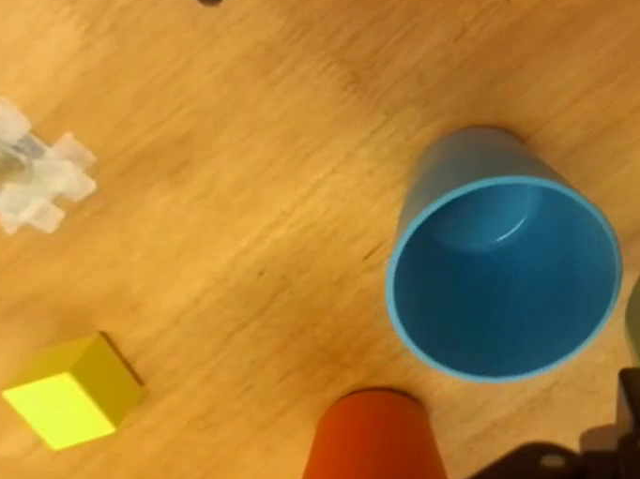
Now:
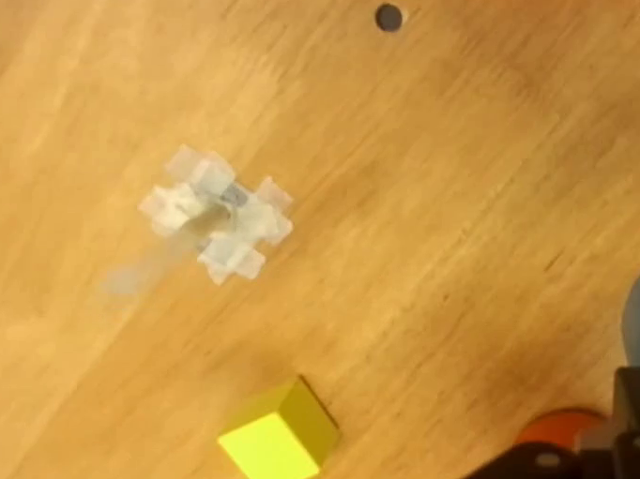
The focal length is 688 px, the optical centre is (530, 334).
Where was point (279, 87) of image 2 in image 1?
[82, 43]
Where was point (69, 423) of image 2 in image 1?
out of view
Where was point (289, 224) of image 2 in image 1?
[92, 183]
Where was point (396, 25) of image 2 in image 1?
[216, 0]
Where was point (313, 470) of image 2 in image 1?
[109, 429]
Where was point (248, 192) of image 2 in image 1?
[45, 145]
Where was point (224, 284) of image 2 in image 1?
[17, 234]
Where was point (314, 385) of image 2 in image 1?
[117, 342]
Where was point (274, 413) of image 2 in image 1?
[66, 373]
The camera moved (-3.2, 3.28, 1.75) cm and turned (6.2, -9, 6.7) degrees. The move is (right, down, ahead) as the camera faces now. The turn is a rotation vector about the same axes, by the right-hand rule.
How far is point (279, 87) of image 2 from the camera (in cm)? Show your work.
In image 1: (82, 43)
Lens distortion: small
Without the rotation = (82, 43) rotated by (-6.2, 9, -6.7) degrees = (212, 189)
Parallax in y = 189 - 87 = 102 px
Pixels from centre = 189 - 334 = -145 px
Depth = (focal length * move down - pixels from centre * move ahead) / parallax = (688 * 3.28 - (-145) * 1.75) / 102 = (2256.64 - (-253.75)) / 102 = 2510.39 / 102 = 24.6 cm
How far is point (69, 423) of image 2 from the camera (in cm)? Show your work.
In image 1: out of view, so can't triangulate
Estimated depth: about 29.9 cm
